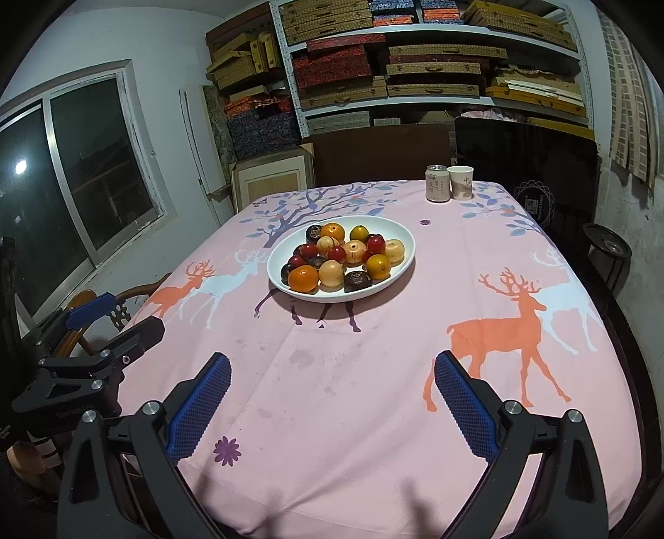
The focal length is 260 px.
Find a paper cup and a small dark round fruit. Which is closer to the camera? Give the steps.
Paper cup: pixel (460, 175), depth ≈ 55.4 cm
Small dark round fruit: pixel (356, 281), depth ≈ 36.2 cm
Depths: 36.2 < 55.4
Answer: small dark round fruit
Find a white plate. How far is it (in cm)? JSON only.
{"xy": [388, 229], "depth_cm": 48.2}
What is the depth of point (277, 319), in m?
0.374
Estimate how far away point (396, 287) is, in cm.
38.0
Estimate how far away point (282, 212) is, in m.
0.732
